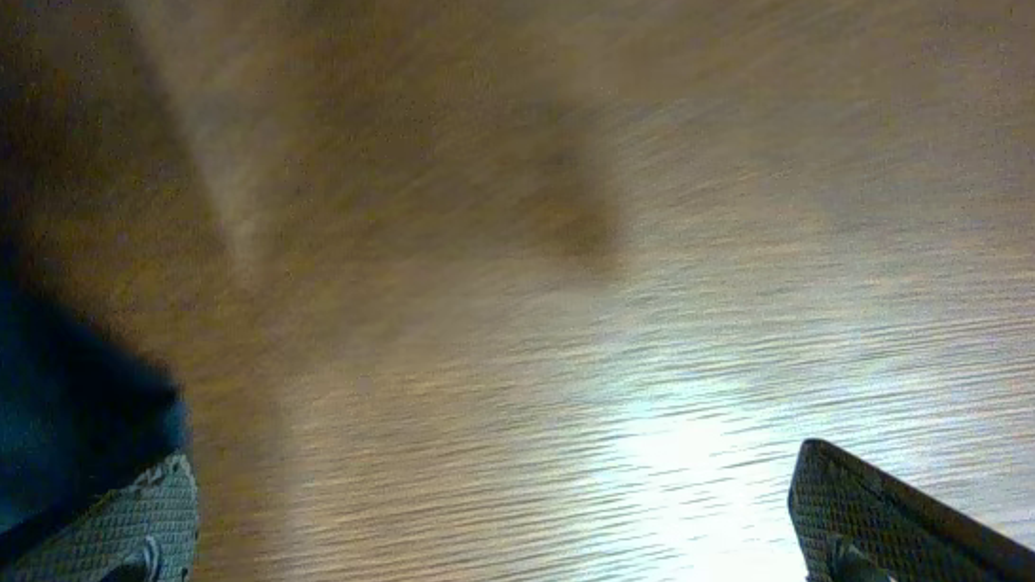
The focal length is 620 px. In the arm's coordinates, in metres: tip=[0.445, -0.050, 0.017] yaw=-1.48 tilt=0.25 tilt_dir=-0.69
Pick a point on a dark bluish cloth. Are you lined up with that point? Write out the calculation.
Dark bluish cloth: pixel (35, 418)
Where the gripper would land: (467, 385)
Error right in the image ~ -0.077 m
Error up in the image ~ 0.001 m
Image right, in the arm's axes = (cos(yaw), sin(yaw)) = (cos(-1.48), sin(-1.48)) = (0.091, -0.996)
Image up, in the arm's axes = (-sin(yaw), cos(yaw)) = (0.996, 0.091)
Move = error right * image right + error up * image up = -0.077 * (0.091, -0.996) + 0.001 * (0.996, 0.091) = (-0.006, 0.077) m
Goal = tip + move = (0.445, -0.050) + (-0.006, 0.077) = (0.439, 0.027) m
Distance to move = sqrt((-0.006)**2 + 0.077**2) = 0.077 m
Lined up (within 0.02 m)? 0.077 >= 0.02, so no
